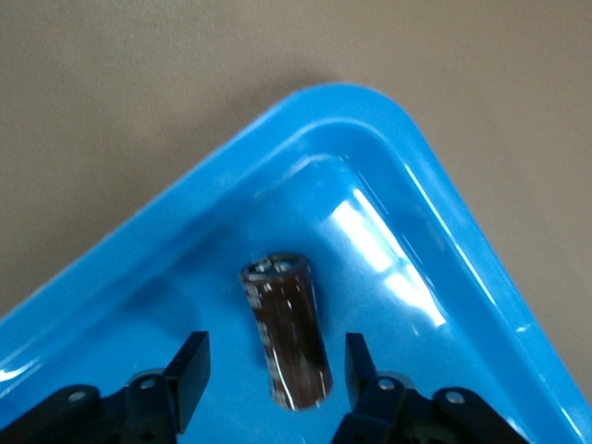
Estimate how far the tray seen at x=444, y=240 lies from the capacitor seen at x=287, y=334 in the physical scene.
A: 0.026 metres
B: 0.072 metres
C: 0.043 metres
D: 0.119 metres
B: 0.072 metres
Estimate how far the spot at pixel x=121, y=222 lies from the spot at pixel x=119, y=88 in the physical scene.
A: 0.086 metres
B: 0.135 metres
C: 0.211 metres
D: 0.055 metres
D: 0.055 metres
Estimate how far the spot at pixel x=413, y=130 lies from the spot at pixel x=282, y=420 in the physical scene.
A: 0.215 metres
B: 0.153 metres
B: 0.153 metres
